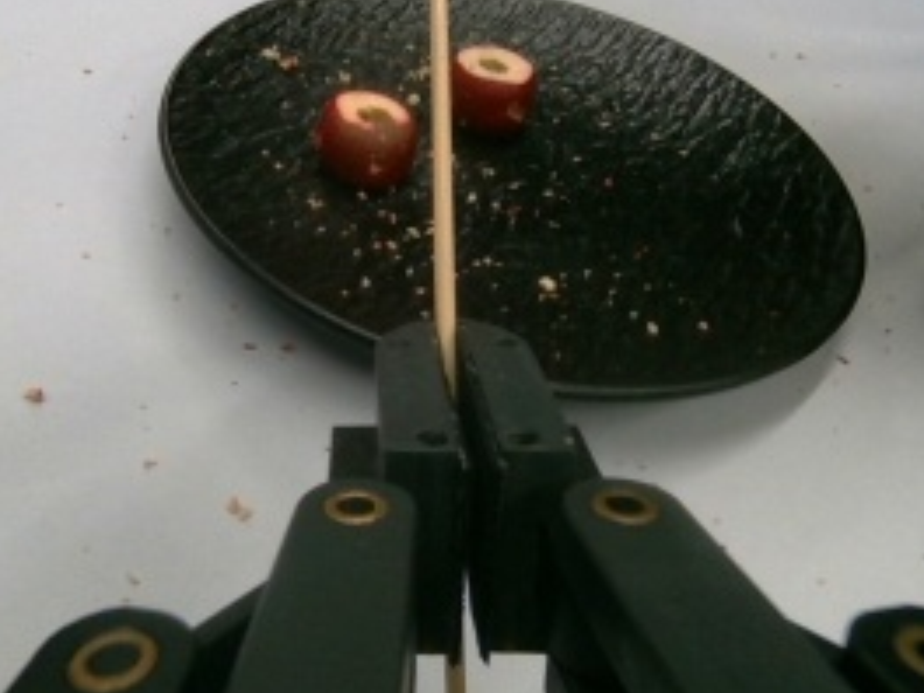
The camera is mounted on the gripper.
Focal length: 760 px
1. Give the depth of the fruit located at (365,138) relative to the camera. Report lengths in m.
It's roughly 0.212 m from the lens.
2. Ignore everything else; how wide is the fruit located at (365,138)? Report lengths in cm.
I'd say 2.8 cm.
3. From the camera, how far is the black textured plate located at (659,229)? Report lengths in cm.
About 22.8 cm.
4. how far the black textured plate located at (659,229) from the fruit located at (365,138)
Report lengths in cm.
Approximately 9.3 cm.
